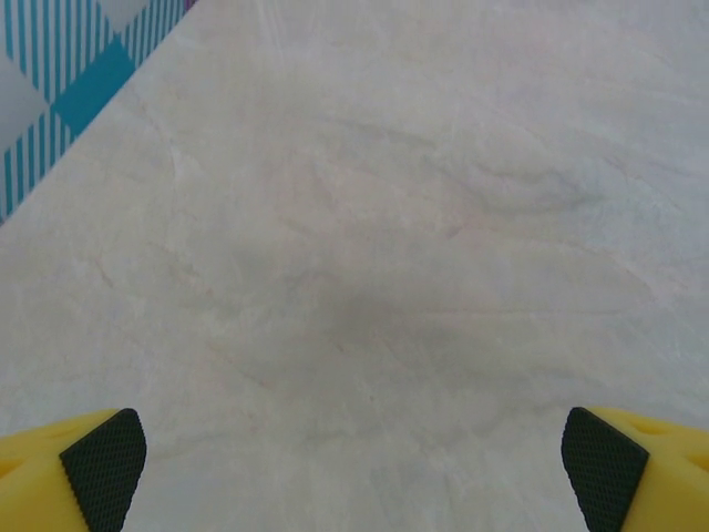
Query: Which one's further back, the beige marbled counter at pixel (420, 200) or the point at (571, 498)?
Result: the beige marbled counter at pixel (420, 200)
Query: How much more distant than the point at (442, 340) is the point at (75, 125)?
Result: approx. 140 mm
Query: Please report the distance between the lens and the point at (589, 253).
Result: approx. 224 mm
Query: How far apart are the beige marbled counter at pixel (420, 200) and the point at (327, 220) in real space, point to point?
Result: approx. 54 mm
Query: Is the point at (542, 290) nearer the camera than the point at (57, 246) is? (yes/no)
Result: yes
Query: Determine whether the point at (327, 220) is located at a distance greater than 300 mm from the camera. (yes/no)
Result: no
